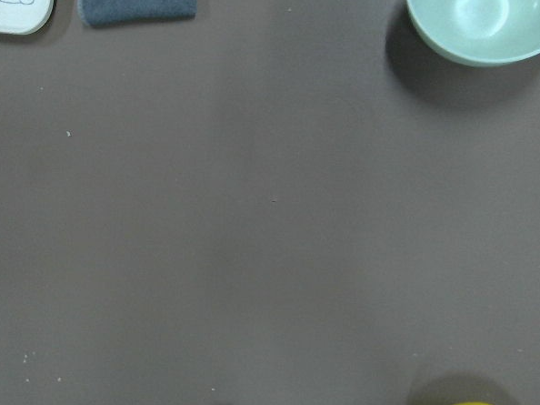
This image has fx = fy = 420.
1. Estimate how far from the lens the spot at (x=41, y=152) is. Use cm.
44.4 centimetres
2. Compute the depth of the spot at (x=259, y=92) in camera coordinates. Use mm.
402 millimetres
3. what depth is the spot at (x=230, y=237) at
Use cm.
40.4 centimetres
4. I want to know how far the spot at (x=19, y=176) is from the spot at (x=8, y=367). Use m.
0.203 metres
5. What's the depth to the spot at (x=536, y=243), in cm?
35.4 centimetres
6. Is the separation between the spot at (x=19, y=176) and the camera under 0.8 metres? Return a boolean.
true
